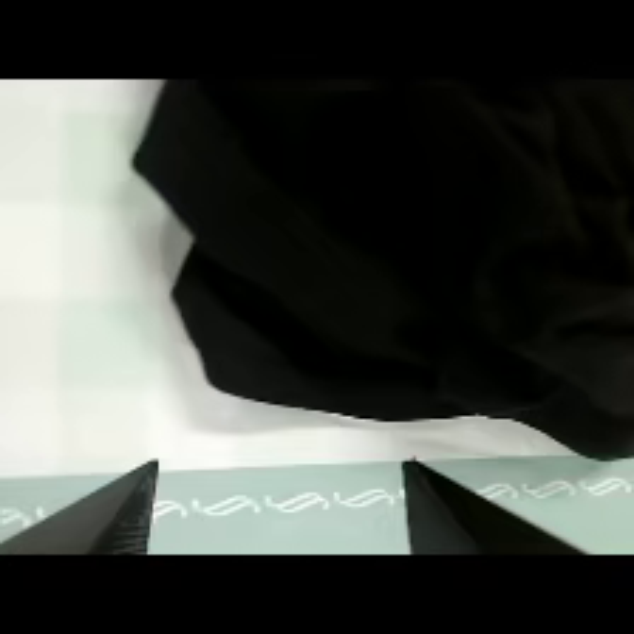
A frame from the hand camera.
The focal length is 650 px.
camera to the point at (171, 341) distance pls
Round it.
Its depth is about 30 centimeters.
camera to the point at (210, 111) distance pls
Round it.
Its depth is about 27 centimeters.
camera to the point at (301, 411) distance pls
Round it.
Its depth is about 32 centimeters.
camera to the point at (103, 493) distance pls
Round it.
Its depth is about 16 centimeters.
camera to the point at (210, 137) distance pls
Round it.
Its depth is about 27 centimeters.
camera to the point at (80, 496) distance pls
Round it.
Its depth is about 30 centimeters.
